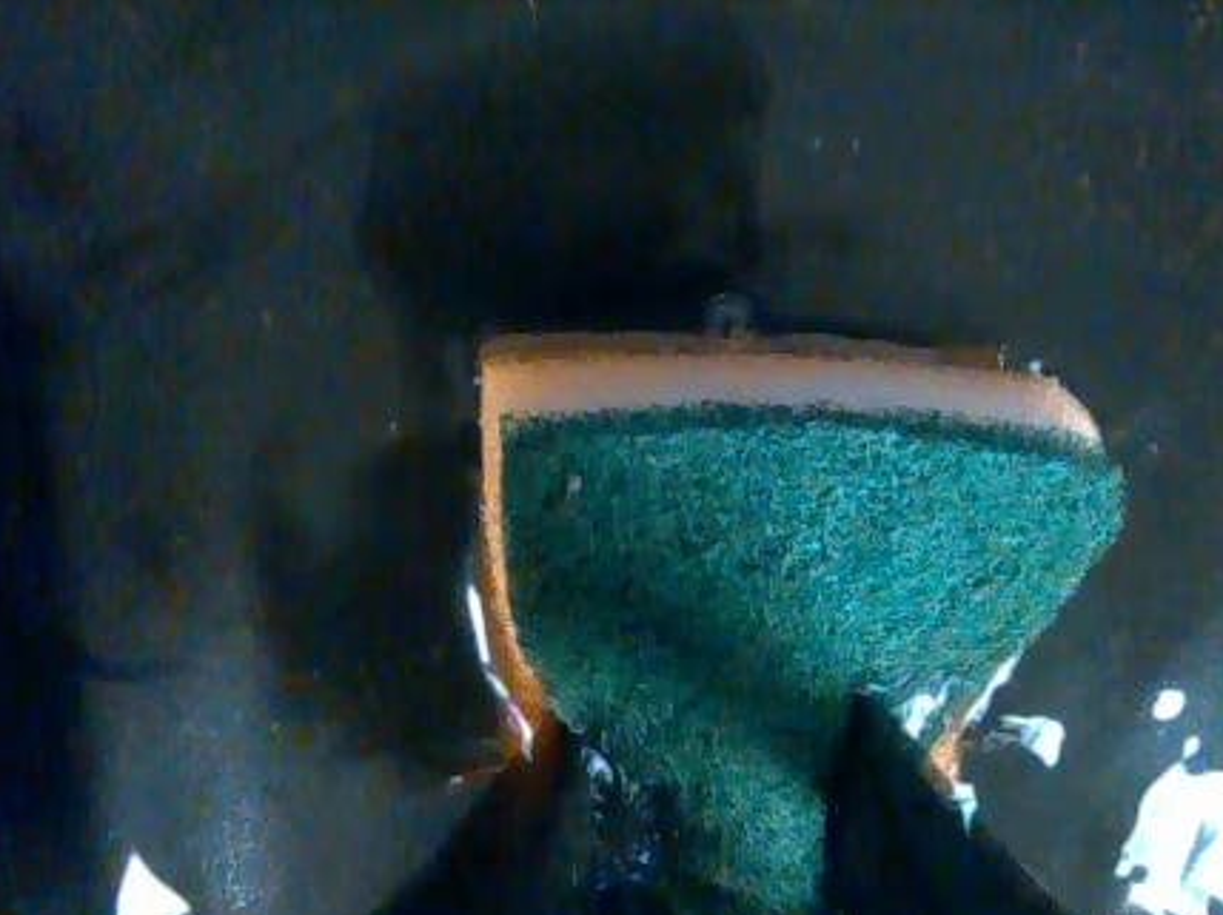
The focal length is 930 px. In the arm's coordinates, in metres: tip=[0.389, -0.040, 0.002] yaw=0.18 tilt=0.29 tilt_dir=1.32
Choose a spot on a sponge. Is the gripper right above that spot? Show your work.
Sponge: pixel (782, 548)
Spot straight below the gripper: (718, 748)
Offset right in the image ≈ 0.004 m
Offset up in the image ≈ 0.026 m
Image right, in the arm's axes = (cos(yaw), sin(yaw)) = (cos(0.18), sin(0.18)) = (0.984, 0.179)
Image up, in the arm's axes = (-sin(yaw), cos(yaw)) = (-0.179, 0.984)
Move = offset right × image right + offset up × image up = 0.004 × (0.984, 0.179) + 0.026 × (-0.179, 0.984) = (-0.001, 0.026) m
New position = tip + move = (0.389, -0.040) + (-0.001, 0.026) = (0.388, -0.014) m
Distance to move = √((-0.001)² + 0.026²) = 0.026 m
Lined up (within 0.02 m)? 0.026 ≥ 0.02, so no
